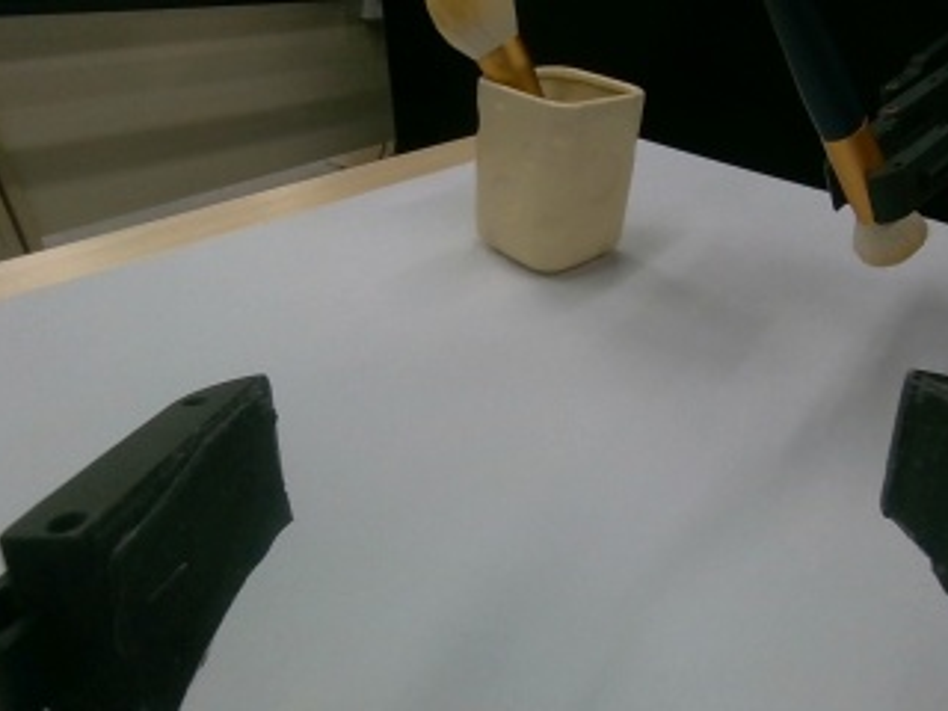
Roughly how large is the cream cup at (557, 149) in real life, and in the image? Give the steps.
Real span ≈ 13.8 cm
Edges: (552, 271), (562, 67)
Span in the image = sqrt((562 - 552)^2 + (271 - 67)^2) = 204 px
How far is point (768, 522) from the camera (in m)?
0.257
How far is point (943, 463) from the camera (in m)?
0.081
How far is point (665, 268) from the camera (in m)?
0.435
